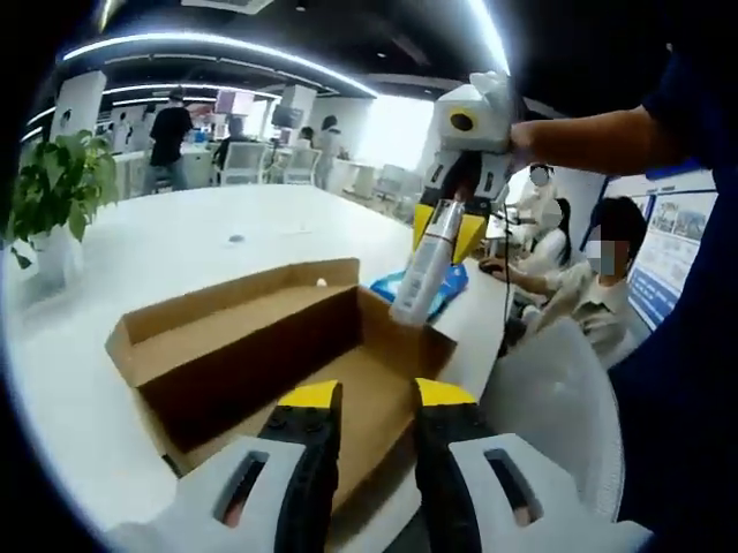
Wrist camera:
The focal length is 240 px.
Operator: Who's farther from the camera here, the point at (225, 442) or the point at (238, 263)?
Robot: the point at (238, 263)
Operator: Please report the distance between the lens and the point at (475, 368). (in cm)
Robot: roughly 36.8 centimeters
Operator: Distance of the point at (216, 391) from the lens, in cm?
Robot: roughly 17.1 centimeters
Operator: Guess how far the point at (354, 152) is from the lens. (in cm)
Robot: roughly 498.6 centimeters
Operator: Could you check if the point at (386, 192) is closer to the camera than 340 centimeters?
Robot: no
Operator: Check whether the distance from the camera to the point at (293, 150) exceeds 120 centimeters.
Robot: yes
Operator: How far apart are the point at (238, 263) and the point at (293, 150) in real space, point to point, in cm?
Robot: roughly 284.0 centimeters
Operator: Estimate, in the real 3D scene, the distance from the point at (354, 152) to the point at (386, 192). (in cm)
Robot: roughly 152.8 centimeters
